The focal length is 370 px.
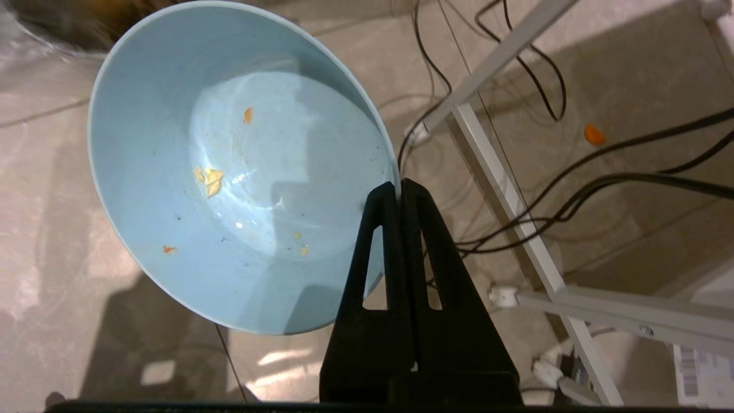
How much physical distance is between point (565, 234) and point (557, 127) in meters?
0.22

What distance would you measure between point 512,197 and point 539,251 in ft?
0.33

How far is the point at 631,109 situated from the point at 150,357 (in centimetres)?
106.5

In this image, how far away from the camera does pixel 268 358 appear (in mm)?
611

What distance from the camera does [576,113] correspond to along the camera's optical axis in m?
0.79

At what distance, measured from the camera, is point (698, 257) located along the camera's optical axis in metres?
0.81

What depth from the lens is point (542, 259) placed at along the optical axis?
0.58 metres

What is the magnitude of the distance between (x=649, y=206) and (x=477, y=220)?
16.44 inches

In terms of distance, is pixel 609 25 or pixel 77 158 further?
pixel 609 25

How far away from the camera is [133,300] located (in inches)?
23.17

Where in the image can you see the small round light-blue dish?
(229, 172)

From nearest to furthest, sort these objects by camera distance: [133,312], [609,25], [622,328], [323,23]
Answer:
1. [622,328]
2. [133,312]
3. [323,23]
4. [609,25]

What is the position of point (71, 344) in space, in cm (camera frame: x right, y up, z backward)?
(-46.3, -21.4, -56.7)

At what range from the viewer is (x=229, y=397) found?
0.61 meters

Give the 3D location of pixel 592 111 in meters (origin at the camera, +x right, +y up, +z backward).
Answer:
(0.480, 0.206, -0.797)

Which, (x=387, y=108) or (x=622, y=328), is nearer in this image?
(x=622, y=328)

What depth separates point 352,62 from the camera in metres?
0.70

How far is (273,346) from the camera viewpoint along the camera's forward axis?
616 millimetres
